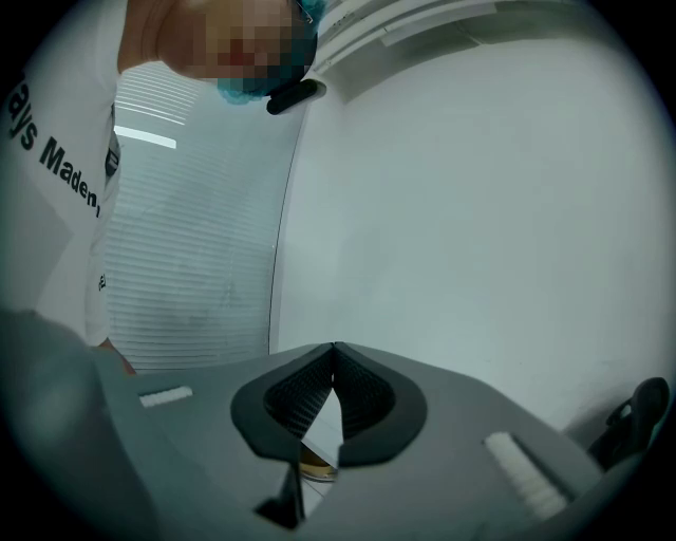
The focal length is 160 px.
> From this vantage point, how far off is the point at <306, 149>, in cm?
Approximately 71.6 centimetres.
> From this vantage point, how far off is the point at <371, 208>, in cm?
Approximately 64.7 centimetres.
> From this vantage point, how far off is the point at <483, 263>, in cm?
Approximately 37.4 centimetres.
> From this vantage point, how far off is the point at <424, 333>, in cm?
Approximately 45.7 centimetres.
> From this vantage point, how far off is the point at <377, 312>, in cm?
Approximately 57.2 centimetres.
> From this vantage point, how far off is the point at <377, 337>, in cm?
Approximately 55.4 centimetres.
